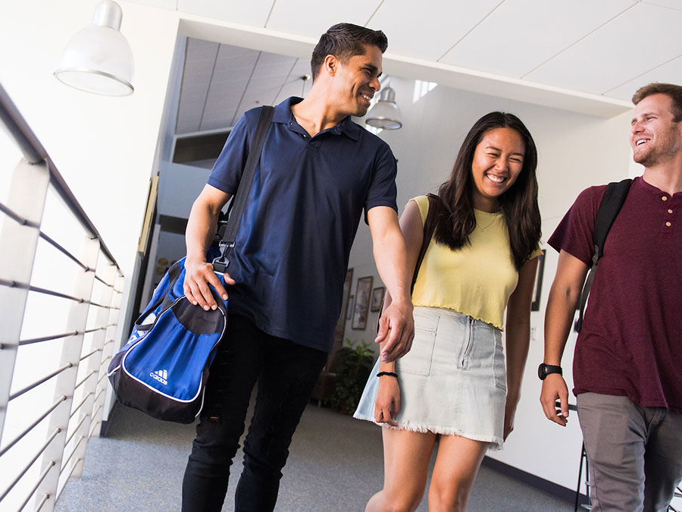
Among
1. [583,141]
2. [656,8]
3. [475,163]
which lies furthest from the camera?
[583,141]

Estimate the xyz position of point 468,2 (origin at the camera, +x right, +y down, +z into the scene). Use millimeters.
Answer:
(726, -1438, 3956)

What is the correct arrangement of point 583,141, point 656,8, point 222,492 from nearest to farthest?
point 222,492 → point 656,8 → point 583,141

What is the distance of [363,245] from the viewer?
11.7 meters

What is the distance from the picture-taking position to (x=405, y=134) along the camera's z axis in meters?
10.6

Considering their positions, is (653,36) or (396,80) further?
(396,80)

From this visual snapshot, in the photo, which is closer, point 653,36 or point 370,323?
point 653,36

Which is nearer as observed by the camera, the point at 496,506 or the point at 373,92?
the point at 373,92

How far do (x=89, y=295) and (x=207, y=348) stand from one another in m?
1.23

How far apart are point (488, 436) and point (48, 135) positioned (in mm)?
3693

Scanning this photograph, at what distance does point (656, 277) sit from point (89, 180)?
369cm

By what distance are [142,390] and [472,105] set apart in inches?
279

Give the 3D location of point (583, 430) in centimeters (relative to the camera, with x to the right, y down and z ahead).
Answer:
(62, 45, 177)

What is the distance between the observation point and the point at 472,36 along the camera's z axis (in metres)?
4.40

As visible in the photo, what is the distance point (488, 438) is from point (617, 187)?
79cm

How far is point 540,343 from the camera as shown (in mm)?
5794

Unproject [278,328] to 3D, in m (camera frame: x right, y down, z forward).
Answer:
(-0.14, 0.17, 1.64)

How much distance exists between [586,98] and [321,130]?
3851 mm

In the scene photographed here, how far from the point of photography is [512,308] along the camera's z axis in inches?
79.7

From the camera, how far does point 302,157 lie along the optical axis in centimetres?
173

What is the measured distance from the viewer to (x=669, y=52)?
4.18 metres

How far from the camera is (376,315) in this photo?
1019 cm

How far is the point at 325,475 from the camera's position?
14.0 ft
